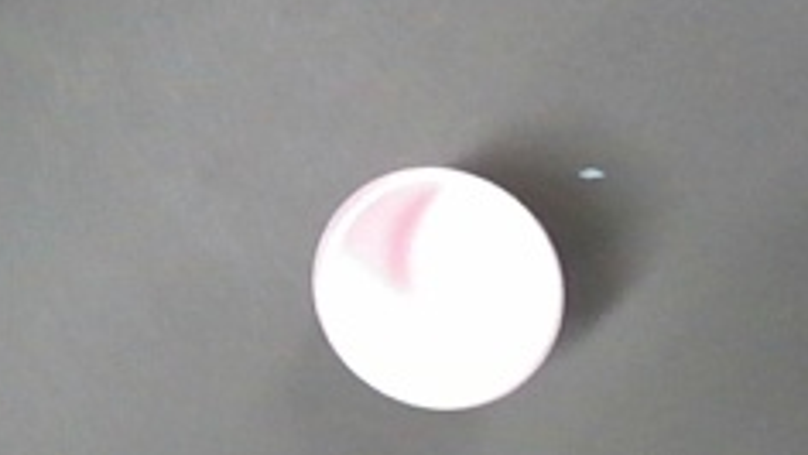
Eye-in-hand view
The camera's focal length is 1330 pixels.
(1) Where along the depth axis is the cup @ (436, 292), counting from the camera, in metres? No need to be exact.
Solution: around 0.43 m
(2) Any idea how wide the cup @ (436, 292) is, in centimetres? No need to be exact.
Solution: around 8 cm
